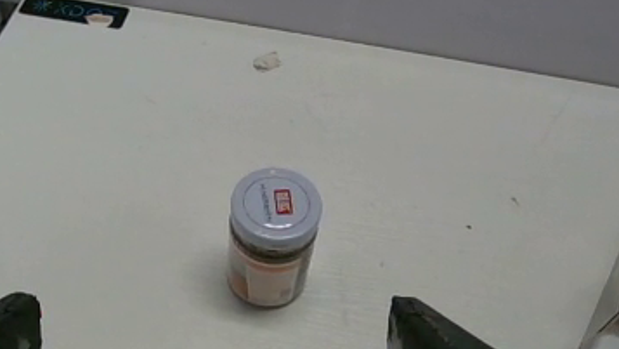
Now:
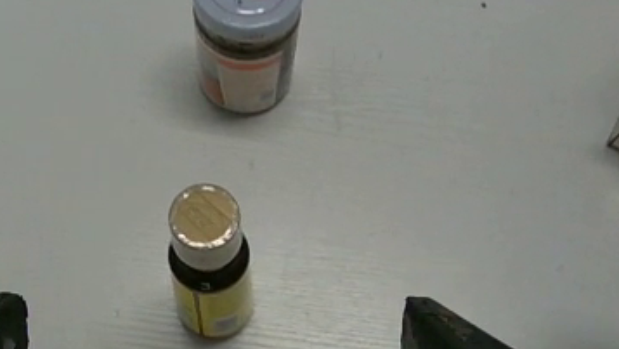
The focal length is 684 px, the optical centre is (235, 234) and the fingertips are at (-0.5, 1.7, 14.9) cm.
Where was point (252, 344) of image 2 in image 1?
out of view
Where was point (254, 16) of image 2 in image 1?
[280, 230]
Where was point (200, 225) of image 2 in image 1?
out of view
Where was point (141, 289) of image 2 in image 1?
out of view
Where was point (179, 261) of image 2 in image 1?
out of view
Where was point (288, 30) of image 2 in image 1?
[307, 242]
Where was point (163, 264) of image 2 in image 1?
out of view
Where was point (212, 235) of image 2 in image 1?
out of view
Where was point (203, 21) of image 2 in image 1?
[238, 231]
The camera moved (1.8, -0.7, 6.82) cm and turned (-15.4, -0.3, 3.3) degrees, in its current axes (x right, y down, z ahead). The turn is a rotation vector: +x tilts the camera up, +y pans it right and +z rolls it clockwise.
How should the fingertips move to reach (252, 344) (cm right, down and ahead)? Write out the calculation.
In image 1: out of view, so can't triangulate
Depth by eye ≈ 40.0 cm
Right of the camera = (x − centre x) × depth ÷ focal length = (252 − 235) × 40.0 ÷ 684 = 1.0 cm
Down from the camera = (y − centre y) × depth ÷ focal length = (344 − 234) × 40.0 ÷ 684 = 6.4 cm
From the fingertips = (right, down, depth) − fingertips = (1.0, 6.4, 40.0) − (-0.5, 1.7, 14.9) = (1.5, 4.7, 25.1) cm
Would the fingertips close on that exact spot? no
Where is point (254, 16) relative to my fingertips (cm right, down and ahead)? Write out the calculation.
In image 1: (280, 230)
Lens distortion: small
With the camera's turn undone = (280, 230) rotated by (15.4, 0.3, -3.3) degrees = (280, 38)
Parallax in x = 280 − 254 = 26 px
Pixels from centre = 280 − 235 = 45 px
Depth = (focal length × move right − pixels from centre × move ahead) ÷ parallax = (684 × 1.8 − 45 × 6.82) ÷ 26 = (1231.2 − 306.9) ÷ 26 = 924.3 ÷ 26 = 35.5 cm
Right of the camera = (x − centre x) × depth ÷ focal length = (254 − 235) × 35.5 ÷ 684 = 1.0 cm
Down from the camera = (y − centre y) × depth ÷ focal length = (16 − 234) × 35.5 ÷ 684 = -11.3 cm
From the fingertips = (right, down, depth) − fingertips = (1.0, -11.3, 35.5) − (-0.5, 1.7, 14.9) = (1.5, -13.0, 20.6) cm
Would the fingertips close on that exact spot? no
